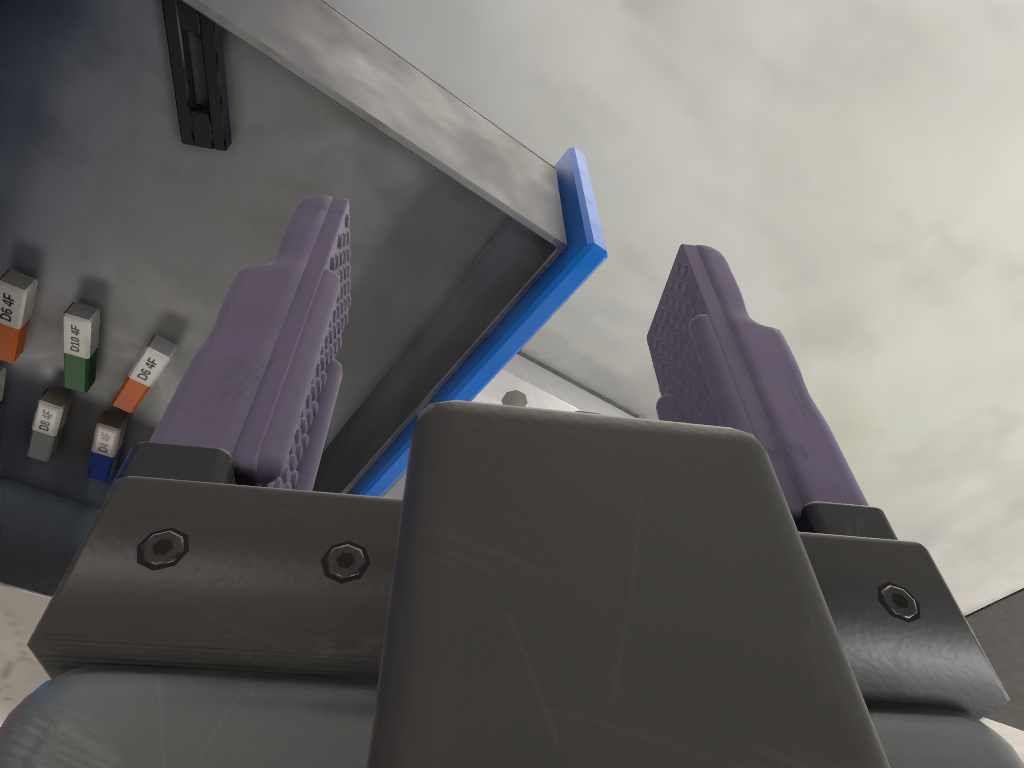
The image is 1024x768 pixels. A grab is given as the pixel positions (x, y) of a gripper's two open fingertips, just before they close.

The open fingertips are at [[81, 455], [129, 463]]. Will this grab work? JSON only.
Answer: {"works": true}

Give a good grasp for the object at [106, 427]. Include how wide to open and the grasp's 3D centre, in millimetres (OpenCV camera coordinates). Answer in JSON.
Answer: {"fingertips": [[86, 436], [133, 449]], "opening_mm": 44, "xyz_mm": [-406, 60, 674]}

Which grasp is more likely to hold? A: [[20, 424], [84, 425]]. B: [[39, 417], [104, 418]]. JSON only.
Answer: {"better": "A", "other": "blocked"}

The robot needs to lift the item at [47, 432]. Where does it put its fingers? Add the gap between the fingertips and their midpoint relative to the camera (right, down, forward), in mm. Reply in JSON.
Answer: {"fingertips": [[27, 413], [76, 429]], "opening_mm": 44, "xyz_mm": [-449, 37, 652]}

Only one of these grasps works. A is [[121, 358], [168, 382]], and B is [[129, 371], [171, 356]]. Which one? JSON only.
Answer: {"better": "A", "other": "too_narrow"}

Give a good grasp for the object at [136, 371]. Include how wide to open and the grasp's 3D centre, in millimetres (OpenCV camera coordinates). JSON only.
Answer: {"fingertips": [[121, 358], [168, 381]], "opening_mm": 43, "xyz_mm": [-335, -12, 610]}

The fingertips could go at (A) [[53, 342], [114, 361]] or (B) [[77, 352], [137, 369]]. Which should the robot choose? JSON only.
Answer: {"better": "A", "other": "finger_hits_object"}

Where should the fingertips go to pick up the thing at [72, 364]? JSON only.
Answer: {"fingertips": [[56, 337], [111, 353]]}

